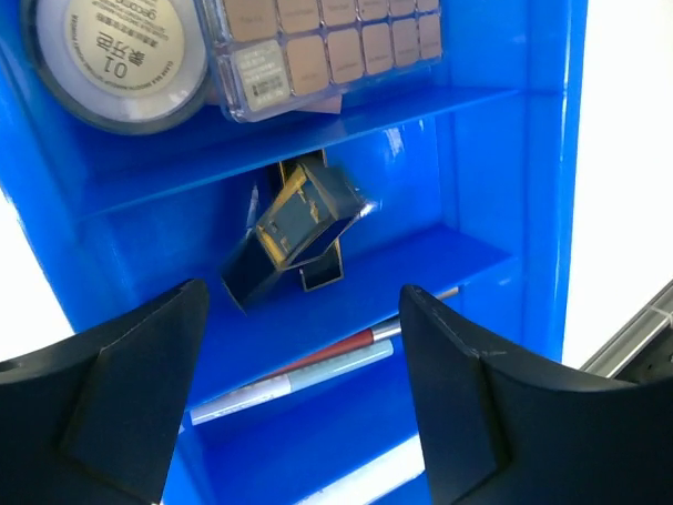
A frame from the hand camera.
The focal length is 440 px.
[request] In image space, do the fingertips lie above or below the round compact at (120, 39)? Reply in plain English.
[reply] In the image, the fingertips are below the round compact at (120, 39).
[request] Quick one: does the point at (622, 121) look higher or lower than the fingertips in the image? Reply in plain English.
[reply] In the image, the point at (622, 121) appears higher than the fingertips.
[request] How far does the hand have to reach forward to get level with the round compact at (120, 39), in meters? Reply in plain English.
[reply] In the gripper's forward direction, the gap from the tips to the round compact at (120, 39) measures 0.056 meters.
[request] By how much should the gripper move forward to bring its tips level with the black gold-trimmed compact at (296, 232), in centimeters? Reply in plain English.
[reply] The approach depth from the fingertips to the black gold-trimmed compact at (296, 232) is about 3.3 centimeters.
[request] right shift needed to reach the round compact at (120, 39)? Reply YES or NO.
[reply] NO
